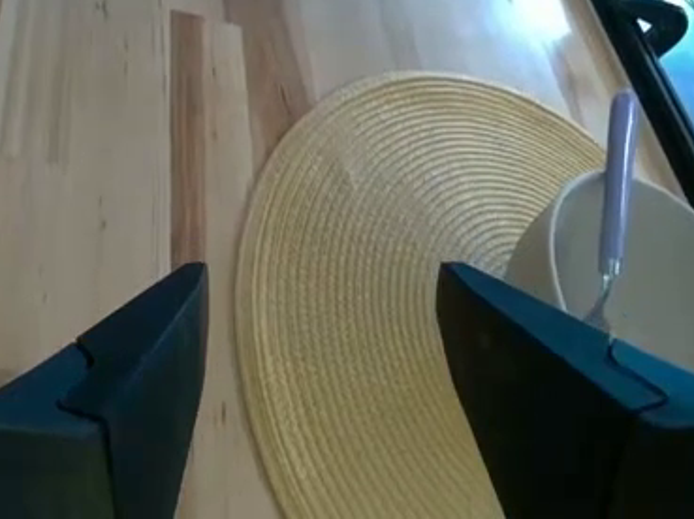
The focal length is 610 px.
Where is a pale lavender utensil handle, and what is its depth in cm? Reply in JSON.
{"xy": [625, 121], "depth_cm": 28.7}
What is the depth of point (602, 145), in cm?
46.0
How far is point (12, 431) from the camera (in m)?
0.041
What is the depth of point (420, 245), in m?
0.338
